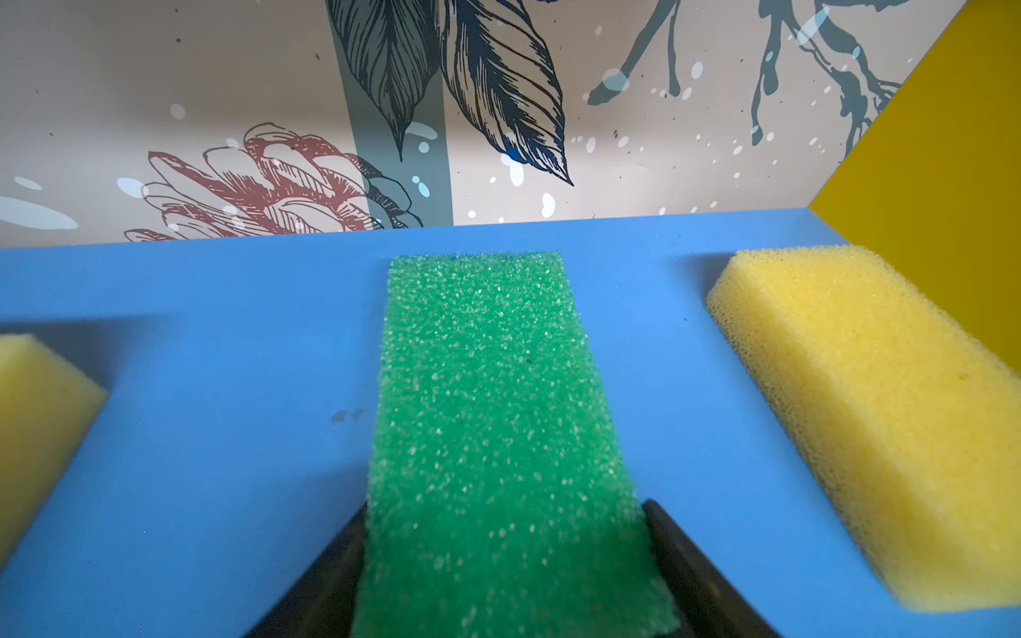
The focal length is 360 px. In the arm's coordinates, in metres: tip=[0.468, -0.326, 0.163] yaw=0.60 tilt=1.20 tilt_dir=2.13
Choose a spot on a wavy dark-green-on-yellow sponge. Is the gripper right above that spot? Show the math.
Wavy dark-green-on-yellow sponge: at (508, 541)
Where the gripper would land: (505, 520)
Gap right in the image ≈ -0.001 m
Gap up in the image ≈ -0.007 m
Image right, in the arm's axes = (cos(yaw), sin(yaw)) = (cos(0.60), sin(0.60)) = (0.825, 0.565)
Image up, in the arm's axes = (-sin(yaw), cos(yaw)) = (-0.565, 0.825)
Move = gap right × image right + gap up × image up = -0.001 × (0.825, 0.565) + (-0.007) × (-0.565, 0.825) = (0.003, -0.006) m
Target = tip + move = (0.468, -0.326) + (0.003, -0.006) = (0.471, -0.332) m
Distance to move = √(0.003² + (-0.006)²) = 0.007 m
Lined up (within 0.02 m)? 0.007 < 0.02, so yes
